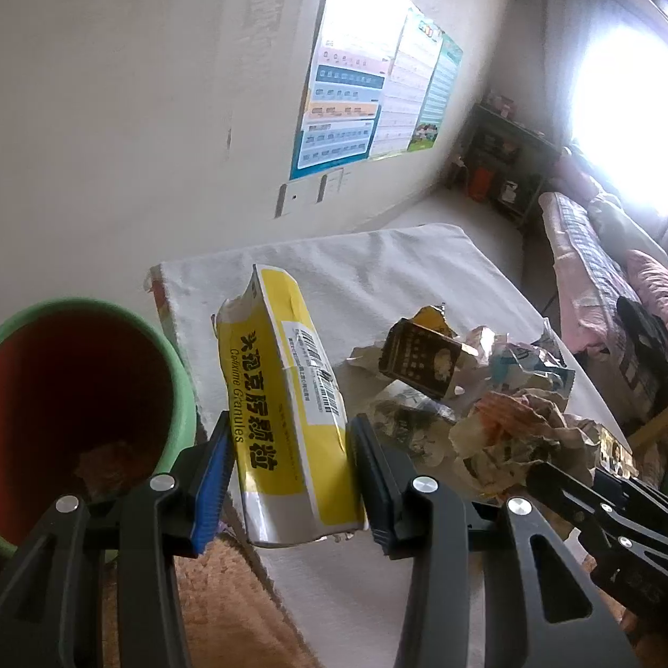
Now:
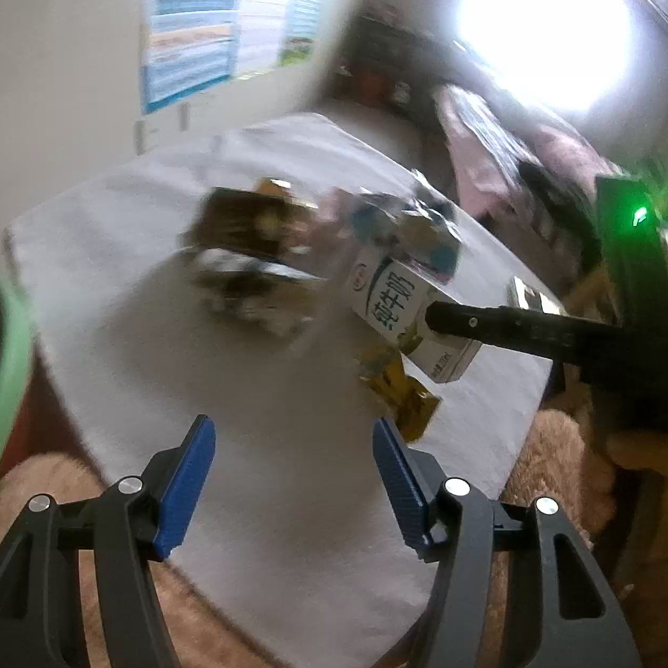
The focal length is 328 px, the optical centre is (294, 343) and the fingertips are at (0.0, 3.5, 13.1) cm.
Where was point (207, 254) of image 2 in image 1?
[393, 384]
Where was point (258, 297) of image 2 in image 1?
[422, 430]
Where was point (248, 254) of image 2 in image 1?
[424, 391]
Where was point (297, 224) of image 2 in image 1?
[461, 367]
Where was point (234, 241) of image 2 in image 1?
[414, 376]
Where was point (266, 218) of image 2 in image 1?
[442, 359]
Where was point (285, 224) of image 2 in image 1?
[454, 367]
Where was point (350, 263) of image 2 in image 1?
[491, 410]
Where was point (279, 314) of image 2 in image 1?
[436, 448]
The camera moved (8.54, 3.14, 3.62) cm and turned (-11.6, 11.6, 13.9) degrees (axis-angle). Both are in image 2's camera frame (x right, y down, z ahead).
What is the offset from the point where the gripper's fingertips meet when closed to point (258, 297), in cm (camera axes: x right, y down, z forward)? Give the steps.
In image 1: (422, 430)
Lens distortion: too large to triangulate
Depth by eye ≈ 22.8 cm
Right of the camera = (x − centre x) × depth / focal length = (258 − 294) × 22.8 / 328 = -2.5 cm
Down from the camera = (y − centre y) × depth / focal length = (297 − 343) × 22.8 / 328 = -3.2 cm
Offset = (right, down, depth) − fingertips = (-2.5, -3.2, 22.8) − (0.0, 3.5, 13.1) = (-2.5, -6.7, 9.7) cm
If I closed now, would that point be between the fingertips? no
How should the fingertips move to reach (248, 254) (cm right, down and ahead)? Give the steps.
In image 1: (424, 391)
Lens distortion: too large to triangulate
Depth by eye ≈ 23.2 cm
Right of the camera ≈ -3.4 cm
Down from the camera ≈ -6.5 cm
Offset = (right, down, depth) − fingertips = (-3.4, -6.5, 23.2) − (0.0, 3.5, 13.1) = (-3.4, -10.0, 10.1) cm
If I closed now, would that point be between the fingertips? no
